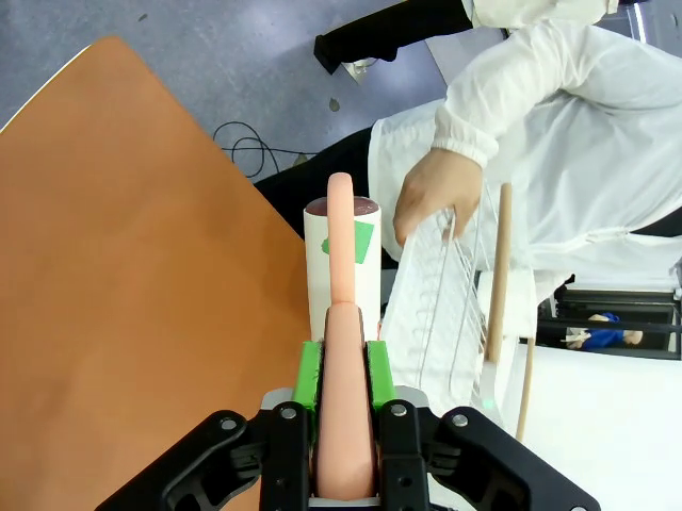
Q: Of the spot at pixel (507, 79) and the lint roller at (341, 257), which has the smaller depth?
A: lint roller at (341, 257)
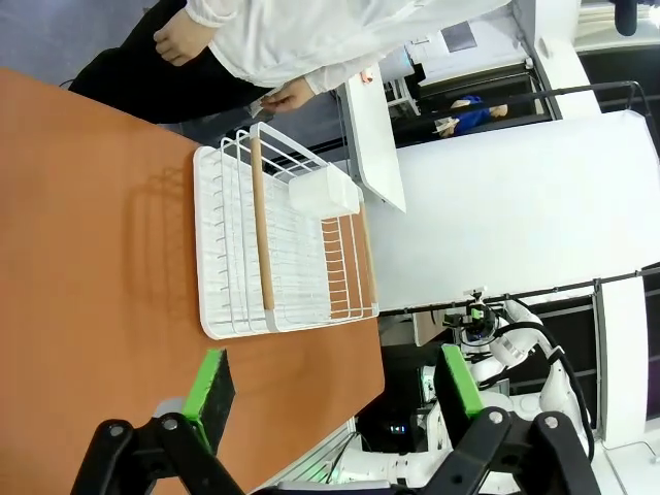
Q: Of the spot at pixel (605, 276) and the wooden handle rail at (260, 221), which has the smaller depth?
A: wooden handle rail at (260, 221)
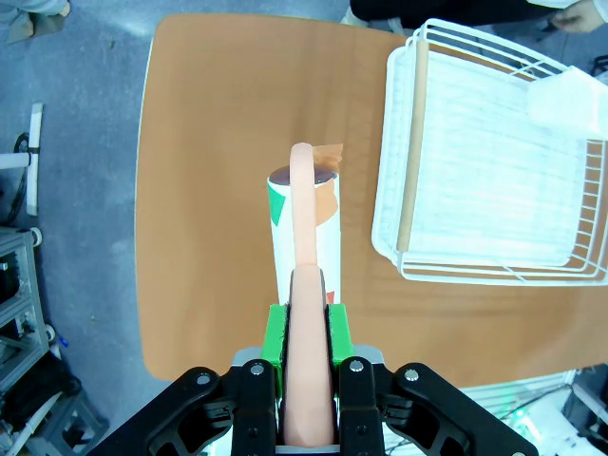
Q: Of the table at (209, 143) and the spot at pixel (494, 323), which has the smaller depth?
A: table at (209, 143)
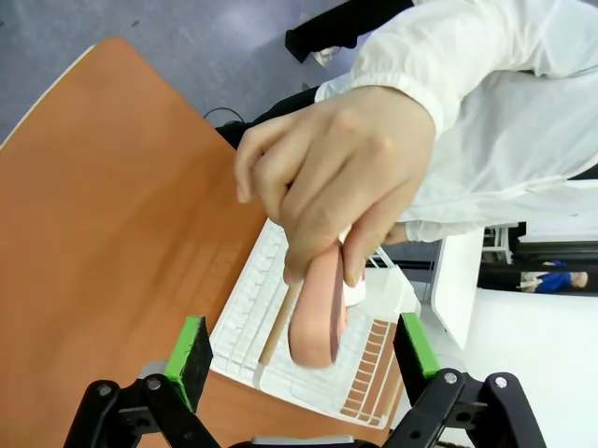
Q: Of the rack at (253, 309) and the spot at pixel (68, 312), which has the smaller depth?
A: spot at pixel (68, 312)
